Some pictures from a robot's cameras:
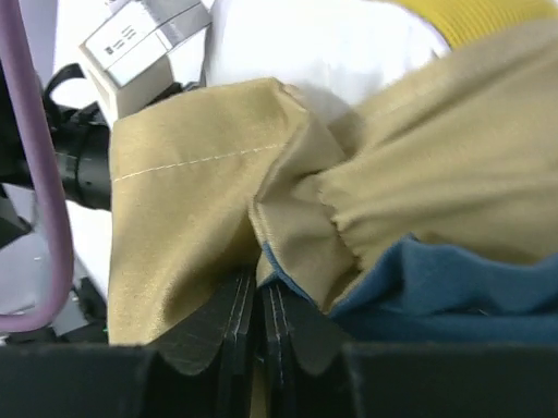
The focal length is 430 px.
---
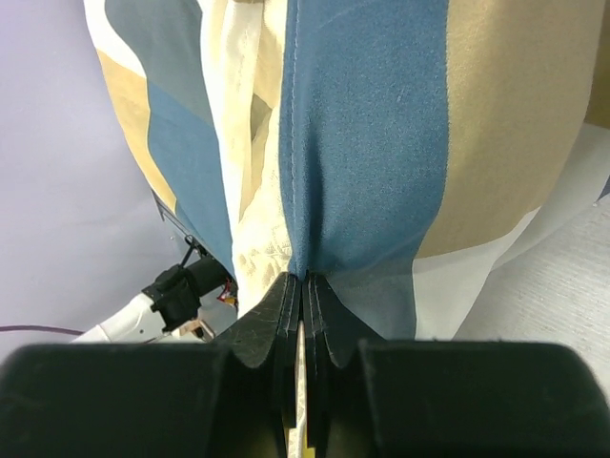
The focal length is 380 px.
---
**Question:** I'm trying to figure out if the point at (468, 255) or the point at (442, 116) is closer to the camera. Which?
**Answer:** the point at (442, 116)

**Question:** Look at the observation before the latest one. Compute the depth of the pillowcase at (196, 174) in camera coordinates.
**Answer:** roughly 13.9 cm

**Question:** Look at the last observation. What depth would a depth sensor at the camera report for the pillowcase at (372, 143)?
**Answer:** roughly 11.5 cm

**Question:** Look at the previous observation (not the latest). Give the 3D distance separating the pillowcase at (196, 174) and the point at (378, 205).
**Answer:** roughly 6.0 cm

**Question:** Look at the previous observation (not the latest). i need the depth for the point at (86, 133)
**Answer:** roughly 23.0 cm

